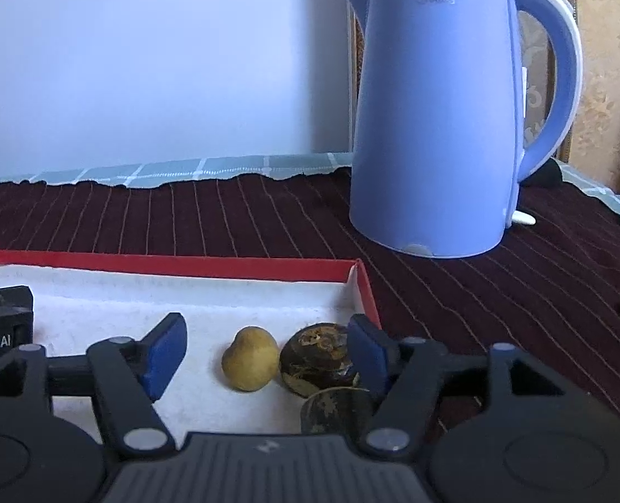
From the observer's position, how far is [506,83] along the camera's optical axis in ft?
0.934

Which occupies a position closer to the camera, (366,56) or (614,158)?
(366,56)

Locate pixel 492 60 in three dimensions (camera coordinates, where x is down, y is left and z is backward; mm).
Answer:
(-142, -144, -272)

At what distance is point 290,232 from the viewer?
36.3cm

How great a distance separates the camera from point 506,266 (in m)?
0.308

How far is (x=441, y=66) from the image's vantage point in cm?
27.4

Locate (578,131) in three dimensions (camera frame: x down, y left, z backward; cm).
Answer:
(-22.6, -55.2, -68.4)

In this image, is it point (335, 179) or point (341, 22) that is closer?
point (335, 179)

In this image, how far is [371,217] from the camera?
1.161 ft

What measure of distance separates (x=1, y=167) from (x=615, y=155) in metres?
1.439

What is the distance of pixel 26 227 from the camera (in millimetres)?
367

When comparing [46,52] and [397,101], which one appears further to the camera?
[46,52]

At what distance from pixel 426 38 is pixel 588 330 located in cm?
23.7

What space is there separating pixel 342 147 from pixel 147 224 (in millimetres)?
500

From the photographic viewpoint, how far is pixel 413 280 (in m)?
0.298

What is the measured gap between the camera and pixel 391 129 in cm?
31.1

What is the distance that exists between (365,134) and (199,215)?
177mm

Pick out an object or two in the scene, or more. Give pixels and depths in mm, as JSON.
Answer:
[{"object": "small tan fruit", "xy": [248, 359], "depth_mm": 190}, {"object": "blue electric kettle", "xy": [442, 107], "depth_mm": 287}, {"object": "dark brown fruit", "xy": [320, 359], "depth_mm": 192}]
